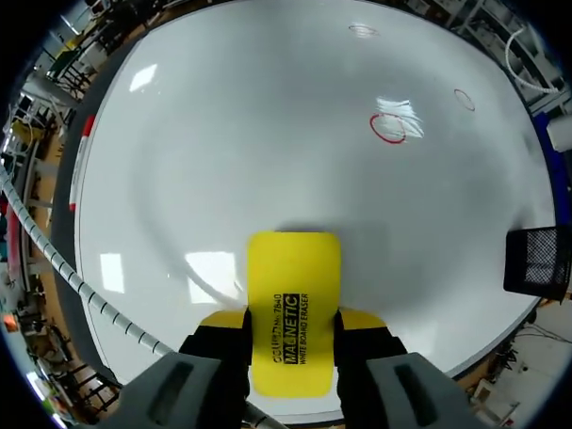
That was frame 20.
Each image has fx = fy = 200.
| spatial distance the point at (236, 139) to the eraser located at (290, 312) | 4.8 in |
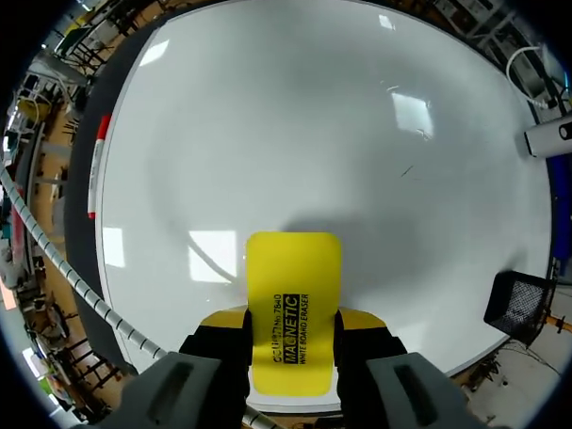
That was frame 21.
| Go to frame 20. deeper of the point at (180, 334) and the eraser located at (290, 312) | the point at (180, 334) |
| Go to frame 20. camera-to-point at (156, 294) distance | 5.0 in |
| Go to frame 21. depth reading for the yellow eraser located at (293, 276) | 3.7 in |
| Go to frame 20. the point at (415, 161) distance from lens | 5.2 in |
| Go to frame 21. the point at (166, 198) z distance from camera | 6.2 in |
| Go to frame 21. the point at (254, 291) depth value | 3.7 in |
